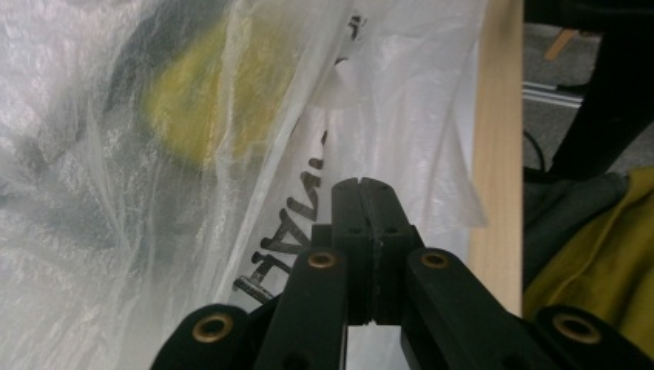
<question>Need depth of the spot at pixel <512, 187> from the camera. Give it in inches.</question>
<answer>About 8.5 inches.</answer>
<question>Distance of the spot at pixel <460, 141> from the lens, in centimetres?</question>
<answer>About 22.0 centimetres.</answer>
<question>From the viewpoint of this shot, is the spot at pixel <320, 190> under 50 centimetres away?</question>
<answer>Yes.</answer>
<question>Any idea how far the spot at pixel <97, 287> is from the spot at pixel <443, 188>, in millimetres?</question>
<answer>About 202 millimetres.</answer>
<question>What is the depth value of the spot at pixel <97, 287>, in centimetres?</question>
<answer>About 17.7 centimetres.</answer>
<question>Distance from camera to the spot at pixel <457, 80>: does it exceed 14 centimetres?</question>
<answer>Yes.</answer>
